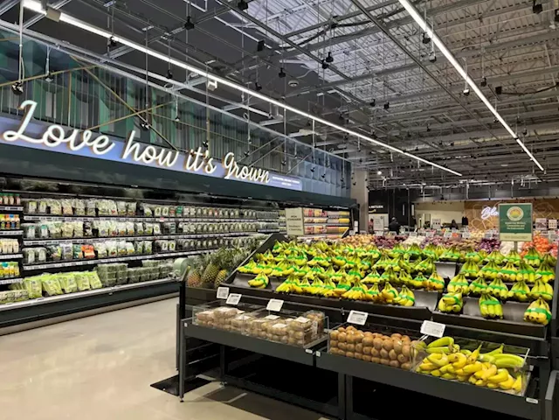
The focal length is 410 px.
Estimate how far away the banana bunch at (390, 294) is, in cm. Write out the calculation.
Edge pixels: (390, 284), (382, 301)
Physical span ≈ 14.4 cm
Span in pixels = √((390 - 382)² + (301 - 284)²) = 19 px
Distance = focal length · physical span / span in pixels = 410 · 14.4 / 19 = 310.7 cm
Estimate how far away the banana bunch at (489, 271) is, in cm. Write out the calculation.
Edge pixels: (480, 270), (500, 270)
Physical span ≈ 16.4 cm
Span in pixels = 500 - 480 = 20 px
Distance = focal length · physical span / span in pixels = 410 · 16.4 / 20 = 336.2 cm
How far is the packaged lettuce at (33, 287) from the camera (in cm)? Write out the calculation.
Edge pixels: (33, 276), (33, 298)
Physical span ≈ 34.1 cm
Span in pixels = 298 - 276 = 22 px
Distance = focal length · physical span / span in pixels = 410 · 34.1 / 22 = 635.5 cm
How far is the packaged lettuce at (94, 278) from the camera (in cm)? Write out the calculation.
Edge pixels: (92, 270), (97, 288)
Physical span ≈ 32.0 cm
Span in pixels = √((97 - 92)² + (288 - 270)²) = 19 px
Distance = focal length · physical span / span in pixels = 410 · 32.0 / 19 = 690.5 cm
